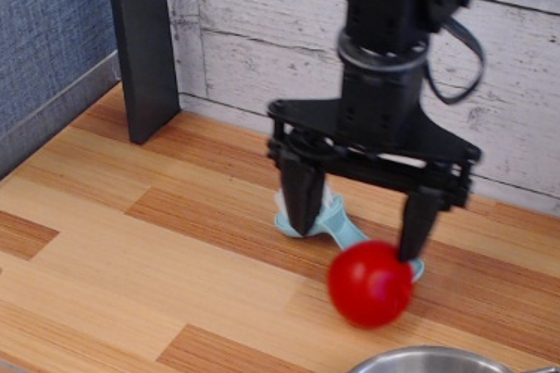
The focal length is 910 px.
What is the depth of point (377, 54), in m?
0.37
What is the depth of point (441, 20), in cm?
36.6
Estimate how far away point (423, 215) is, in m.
0.42
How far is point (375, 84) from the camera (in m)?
0.38
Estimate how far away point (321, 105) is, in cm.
42.6
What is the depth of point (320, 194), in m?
0.47
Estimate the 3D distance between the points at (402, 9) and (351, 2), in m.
0.02
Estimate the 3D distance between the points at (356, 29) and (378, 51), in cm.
1.3
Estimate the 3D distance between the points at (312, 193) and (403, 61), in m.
0.10
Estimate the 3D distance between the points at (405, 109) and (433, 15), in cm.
5.0
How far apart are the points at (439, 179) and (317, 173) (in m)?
0.07
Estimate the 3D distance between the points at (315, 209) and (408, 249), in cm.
5.7
